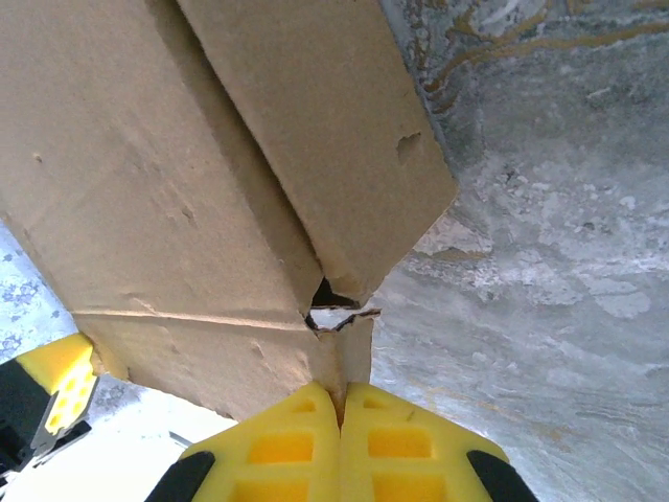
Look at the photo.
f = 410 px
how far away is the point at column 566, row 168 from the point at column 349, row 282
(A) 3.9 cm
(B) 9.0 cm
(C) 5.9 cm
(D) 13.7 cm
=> (C)
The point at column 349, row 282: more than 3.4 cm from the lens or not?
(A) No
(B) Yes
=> (B)
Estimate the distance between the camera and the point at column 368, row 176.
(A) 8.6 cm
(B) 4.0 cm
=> (A)
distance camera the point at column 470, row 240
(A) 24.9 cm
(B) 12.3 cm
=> (B)
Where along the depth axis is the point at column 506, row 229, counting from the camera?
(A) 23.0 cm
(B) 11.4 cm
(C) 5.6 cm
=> (B)
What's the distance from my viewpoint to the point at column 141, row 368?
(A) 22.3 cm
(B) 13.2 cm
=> (A)
